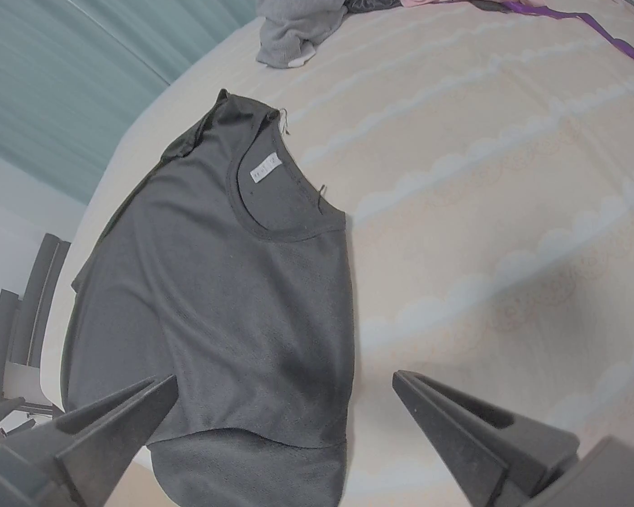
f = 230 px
the spot at pixel (329, 58) observed depth (cm):
26.8
depth at the spot at pixel (124, 270) (cm):
27.4
Euclidean distance the spot at pixel (329, 58) to the spot at pixel (124, 270) (cm):
42.4
the spot at pixel (487, 223) → the spot at pixel (289, 293) length (cm):
12.7
